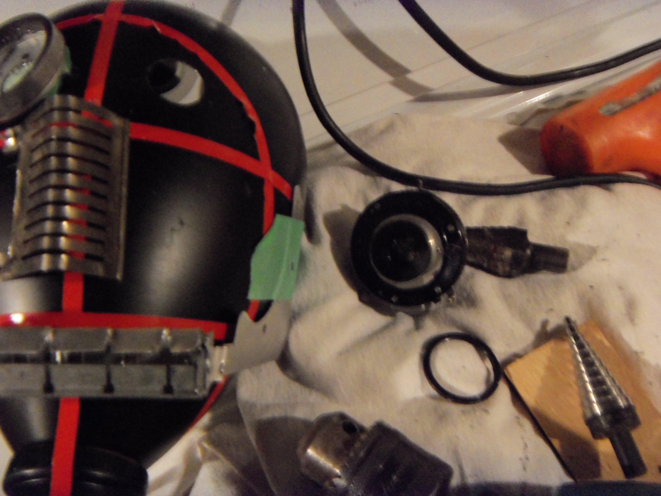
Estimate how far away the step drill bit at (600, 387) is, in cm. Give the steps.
Endpoints: (565, 316), (642, 474)
Physical size ≈ 7.7 cm
Apparent size = sqrt((642 - 565)^2 + (474 - 316)^2) = 176 px
Focal length ≈ 670 px
Depth = focal length * physical size / apparent size = 670 * 7.7 / 176 = 29.3 cm
